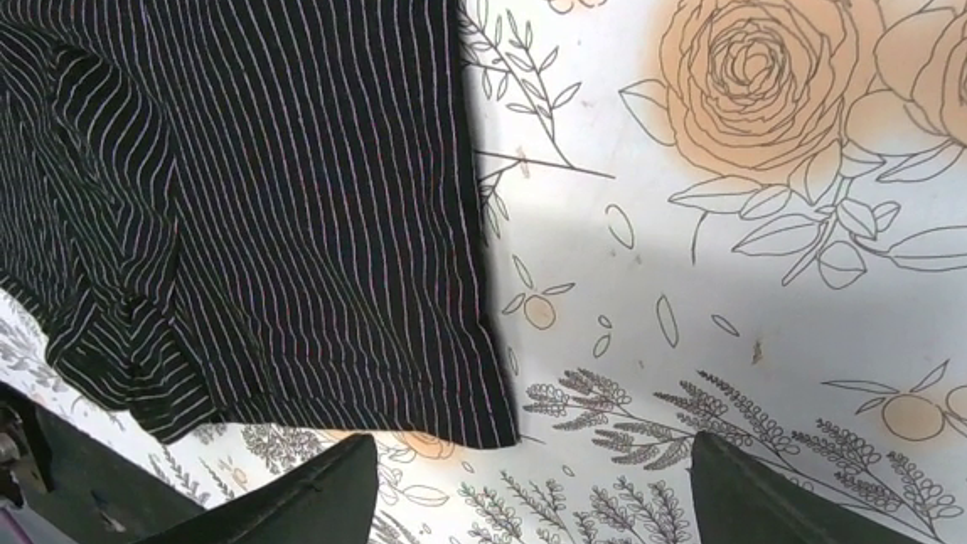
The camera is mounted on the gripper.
The off-center distance of the striped cloth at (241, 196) from the gripper centerline is 91 mm to the left.
Along the gripper's pointing direction, the striped cloth lies ahead of the fingertips by 88 mm.
